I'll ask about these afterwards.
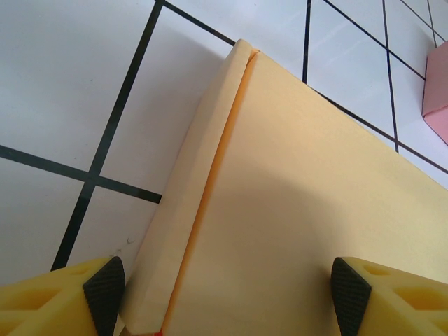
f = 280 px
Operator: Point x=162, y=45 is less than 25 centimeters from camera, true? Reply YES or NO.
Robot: YES
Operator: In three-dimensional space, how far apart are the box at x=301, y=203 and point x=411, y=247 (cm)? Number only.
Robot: 6.6
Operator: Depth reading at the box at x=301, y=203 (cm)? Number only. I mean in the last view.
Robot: 9.6
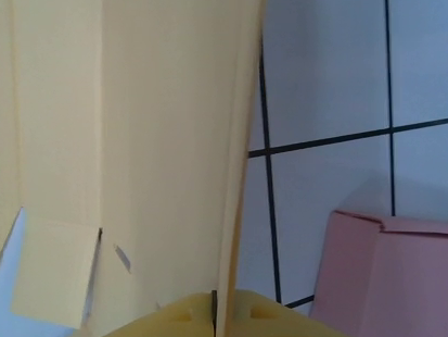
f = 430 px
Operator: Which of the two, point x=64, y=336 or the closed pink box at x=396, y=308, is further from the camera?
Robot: closed pink box at x=396, y=308
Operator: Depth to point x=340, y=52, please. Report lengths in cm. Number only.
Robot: 26.8
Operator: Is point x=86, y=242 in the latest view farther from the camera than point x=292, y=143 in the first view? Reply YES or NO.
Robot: YES
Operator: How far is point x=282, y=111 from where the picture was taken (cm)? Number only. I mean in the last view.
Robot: 25.3
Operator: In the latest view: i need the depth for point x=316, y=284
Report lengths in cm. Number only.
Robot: 28.0
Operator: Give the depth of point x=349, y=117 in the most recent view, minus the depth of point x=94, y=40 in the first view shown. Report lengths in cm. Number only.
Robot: 15.8
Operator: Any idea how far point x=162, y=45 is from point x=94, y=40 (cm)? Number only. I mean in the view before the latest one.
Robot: 3.2
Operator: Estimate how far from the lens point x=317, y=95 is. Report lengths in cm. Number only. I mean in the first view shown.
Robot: 11.4
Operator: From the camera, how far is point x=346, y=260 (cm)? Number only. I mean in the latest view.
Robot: 26.0
